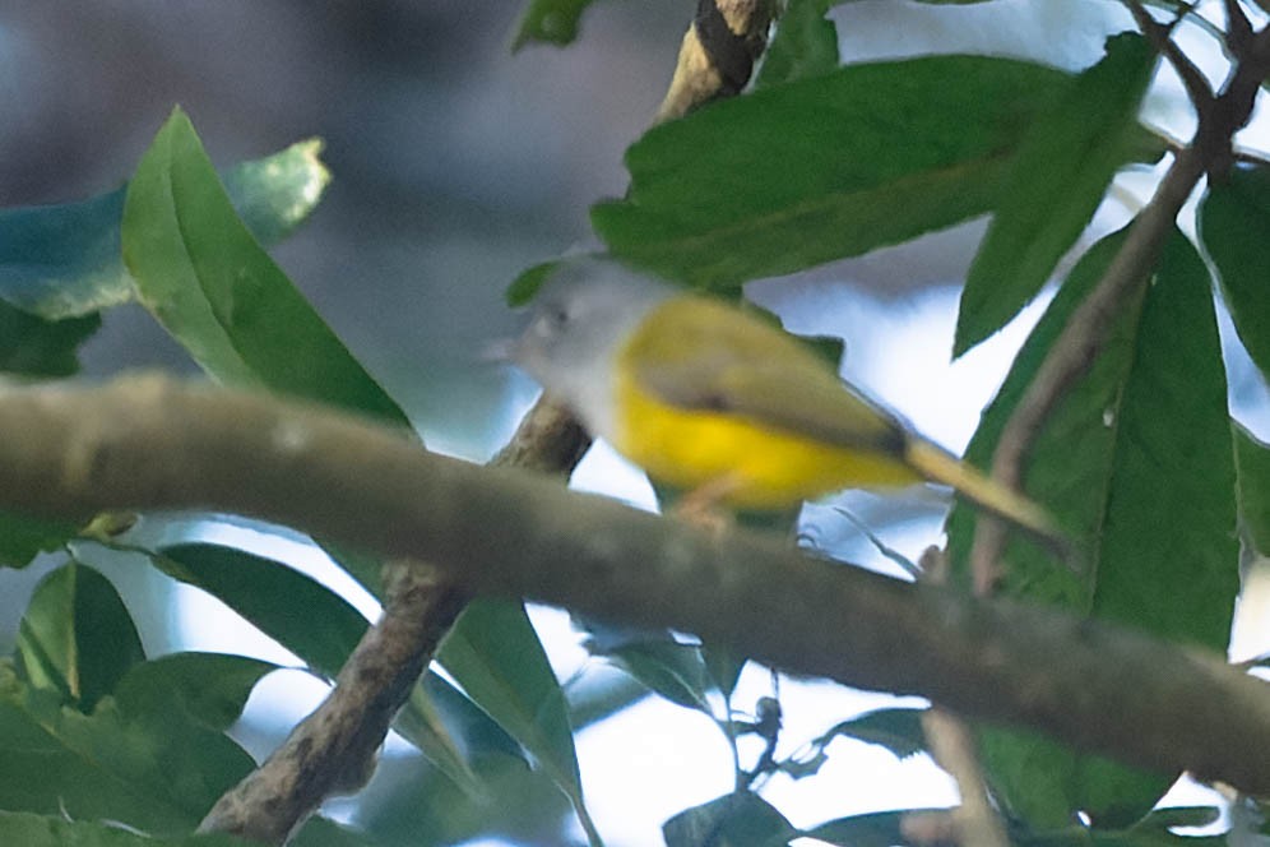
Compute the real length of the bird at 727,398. 107 mm.
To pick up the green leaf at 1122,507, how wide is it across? 57 mm.
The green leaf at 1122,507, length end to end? 126 mm.
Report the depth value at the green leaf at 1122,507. 477 mm.
